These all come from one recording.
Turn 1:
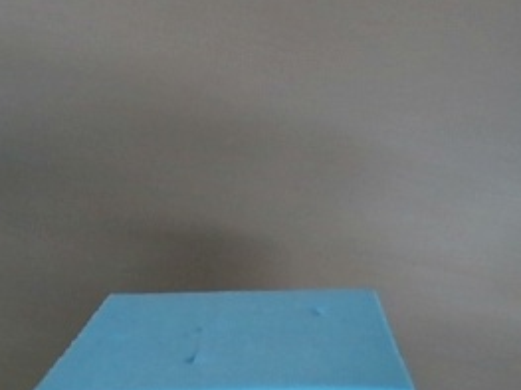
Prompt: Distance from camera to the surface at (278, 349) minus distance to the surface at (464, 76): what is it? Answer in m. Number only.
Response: -0.114

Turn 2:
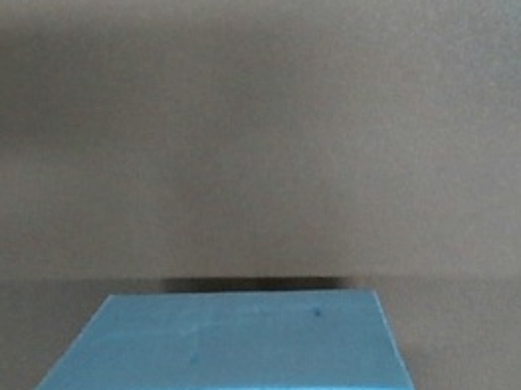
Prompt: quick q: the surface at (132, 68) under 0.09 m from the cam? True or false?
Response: False.

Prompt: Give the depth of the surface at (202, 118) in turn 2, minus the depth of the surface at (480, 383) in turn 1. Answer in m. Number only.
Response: -0.069

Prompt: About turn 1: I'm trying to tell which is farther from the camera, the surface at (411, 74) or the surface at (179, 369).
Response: surface at (411, 74)

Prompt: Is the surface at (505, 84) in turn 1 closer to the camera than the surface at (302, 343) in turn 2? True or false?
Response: False.

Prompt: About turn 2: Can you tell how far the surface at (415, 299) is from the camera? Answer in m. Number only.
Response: 0.189

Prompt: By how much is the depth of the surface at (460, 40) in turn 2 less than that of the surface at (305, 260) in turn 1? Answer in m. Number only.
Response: 0.083

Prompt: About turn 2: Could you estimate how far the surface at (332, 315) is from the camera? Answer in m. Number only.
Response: 0.160

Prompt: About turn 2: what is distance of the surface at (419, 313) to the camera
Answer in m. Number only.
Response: 0.190

